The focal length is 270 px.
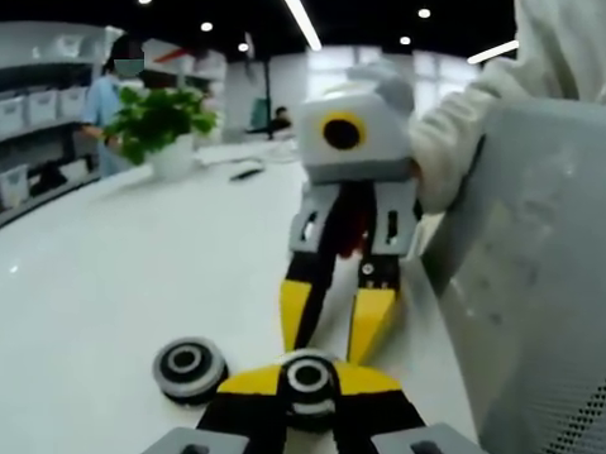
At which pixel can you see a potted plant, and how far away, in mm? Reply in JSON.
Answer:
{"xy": [157, 120], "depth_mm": 632}

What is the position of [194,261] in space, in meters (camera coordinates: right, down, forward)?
(-0.114, 0.035, 0.264)

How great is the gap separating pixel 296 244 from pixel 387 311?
0.250ft

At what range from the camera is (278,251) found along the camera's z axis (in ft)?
0.923

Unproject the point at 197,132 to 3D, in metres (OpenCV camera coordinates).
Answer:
(-0.313, -0.287, 0.728)

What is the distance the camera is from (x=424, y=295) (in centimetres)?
20.0

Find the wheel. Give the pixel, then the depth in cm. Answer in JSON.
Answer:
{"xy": [310, 383], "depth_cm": 11.1}

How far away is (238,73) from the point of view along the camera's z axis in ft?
13.358

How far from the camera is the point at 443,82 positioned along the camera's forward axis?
3888 millimetres

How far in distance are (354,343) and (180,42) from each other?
14.826 feet

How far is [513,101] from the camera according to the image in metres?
0.181

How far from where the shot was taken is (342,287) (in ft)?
0.711

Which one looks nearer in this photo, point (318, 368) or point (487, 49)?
point (318, 368)

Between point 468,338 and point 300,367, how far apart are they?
14.2 cm

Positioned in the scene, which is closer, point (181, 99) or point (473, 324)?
point (473, 324)

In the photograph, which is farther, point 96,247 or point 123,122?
point 123,122

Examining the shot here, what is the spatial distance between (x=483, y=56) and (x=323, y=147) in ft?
18.577

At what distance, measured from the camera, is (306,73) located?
4.239 m

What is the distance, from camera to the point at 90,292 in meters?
0.203
